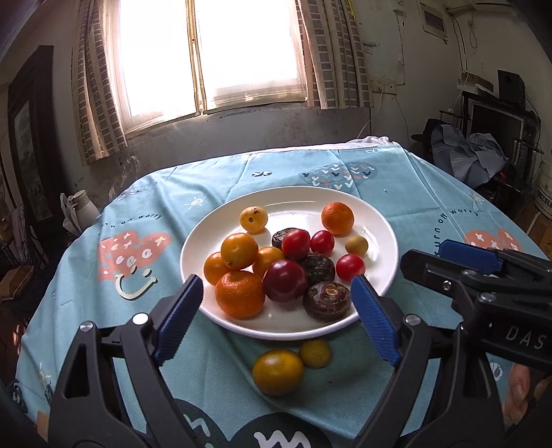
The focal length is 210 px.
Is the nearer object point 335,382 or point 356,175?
point 335,382

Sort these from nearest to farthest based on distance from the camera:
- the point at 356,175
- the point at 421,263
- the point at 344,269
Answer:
the point at 421,263 < the point at 344,269 < the point at 356,175

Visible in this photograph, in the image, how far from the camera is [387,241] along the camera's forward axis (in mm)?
218

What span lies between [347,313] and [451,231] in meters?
0.217

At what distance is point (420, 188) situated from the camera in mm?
334

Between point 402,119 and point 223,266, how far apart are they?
135.0cm

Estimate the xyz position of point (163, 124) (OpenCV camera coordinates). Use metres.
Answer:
(-0.597, -0.496, 0.927)

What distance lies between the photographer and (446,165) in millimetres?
771

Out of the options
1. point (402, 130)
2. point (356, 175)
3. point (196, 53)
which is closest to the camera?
point (356, 175)

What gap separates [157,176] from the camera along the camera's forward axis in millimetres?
589

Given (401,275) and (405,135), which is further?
(405,135)

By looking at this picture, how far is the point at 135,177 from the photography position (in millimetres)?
930

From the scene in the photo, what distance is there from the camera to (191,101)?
0.883 m

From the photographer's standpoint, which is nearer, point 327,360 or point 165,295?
point 327,360

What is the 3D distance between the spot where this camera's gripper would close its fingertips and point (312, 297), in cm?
6.0

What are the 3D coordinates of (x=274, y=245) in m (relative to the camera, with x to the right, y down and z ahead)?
(-0.002, 0.032, 0.251)

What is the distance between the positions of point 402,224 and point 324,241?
136 millimetres

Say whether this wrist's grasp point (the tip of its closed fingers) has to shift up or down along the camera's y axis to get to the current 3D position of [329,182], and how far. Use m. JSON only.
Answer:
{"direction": "up", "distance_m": 0.102}

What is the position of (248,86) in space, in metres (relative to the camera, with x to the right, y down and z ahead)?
(-0.141, -0.672, 0.919)

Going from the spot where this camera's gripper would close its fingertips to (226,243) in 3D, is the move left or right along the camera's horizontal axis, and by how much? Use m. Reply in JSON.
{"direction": "left", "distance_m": 0.046}

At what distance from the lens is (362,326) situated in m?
0.166

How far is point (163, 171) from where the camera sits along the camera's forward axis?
623 millimetres

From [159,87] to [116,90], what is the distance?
1.073 ft

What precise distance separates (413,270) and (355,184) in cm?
29.2

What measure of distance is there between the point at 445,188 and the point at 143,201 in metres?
0.687

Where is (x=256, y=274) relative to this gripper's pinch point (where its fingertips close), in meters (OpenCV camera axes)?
(-0.019, 0.021, 0.077)

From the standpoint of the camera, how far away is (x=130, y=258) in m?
0.269
